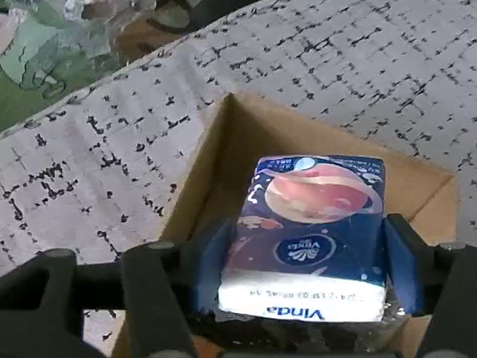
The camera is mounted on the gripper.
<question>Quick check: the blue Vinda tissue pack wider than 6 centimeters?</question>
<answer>No</answer>
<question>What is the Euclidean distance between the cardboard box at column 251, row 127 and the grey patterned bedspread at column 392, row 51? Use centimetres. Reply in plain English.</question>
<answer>Close to 23.9 centimeters.</answer>
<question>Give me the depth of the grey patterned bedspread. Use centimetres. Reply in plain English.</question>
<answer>Roughly 48.3 centimeters from the viewpoint.</answer>
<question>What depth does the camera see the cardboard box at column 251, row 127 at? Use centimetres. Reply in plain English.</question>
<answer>Roughly 29.2 centimeters.</answer>
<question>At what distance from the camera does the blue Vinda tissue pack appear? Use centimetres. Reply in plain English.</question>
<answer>Around 12.6 centimeters.</answer>
